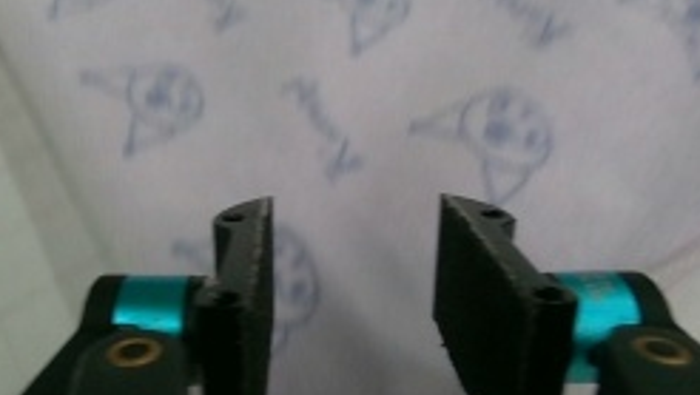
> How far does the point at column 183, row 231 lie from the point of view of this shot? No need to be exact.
14 cm.
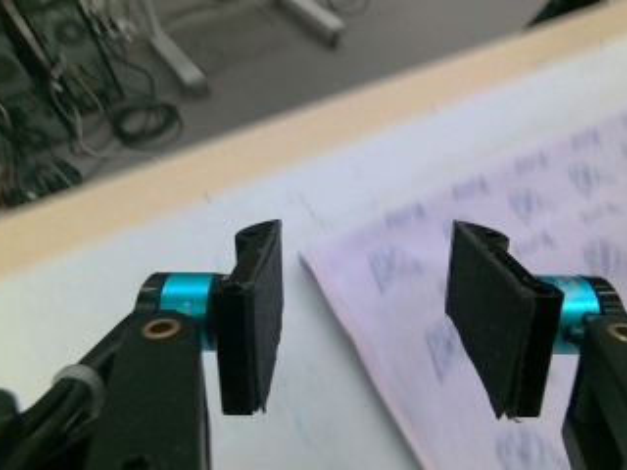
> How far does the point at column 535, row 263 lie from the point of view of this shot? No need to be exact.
26 cm.
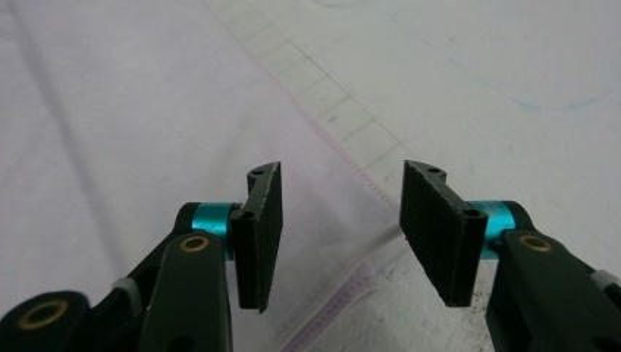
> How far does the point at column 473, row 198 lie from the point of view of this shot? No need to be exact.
14 cm.
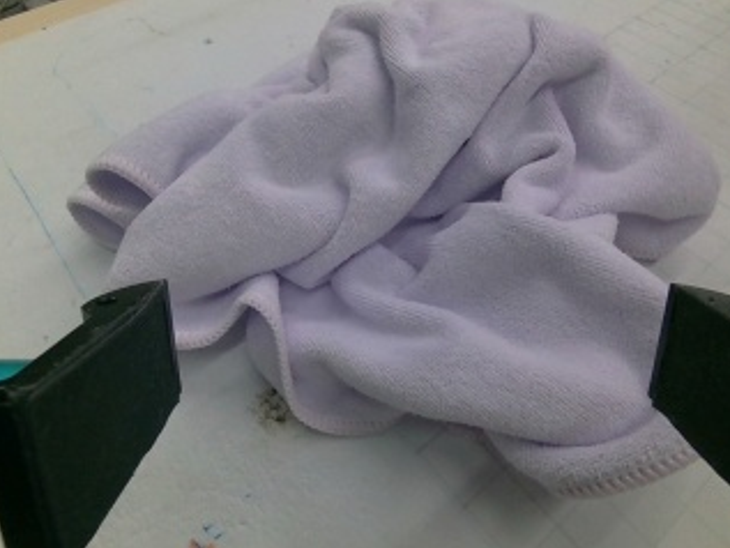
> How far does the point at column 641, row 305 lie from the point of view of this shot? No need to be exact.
16 cm.
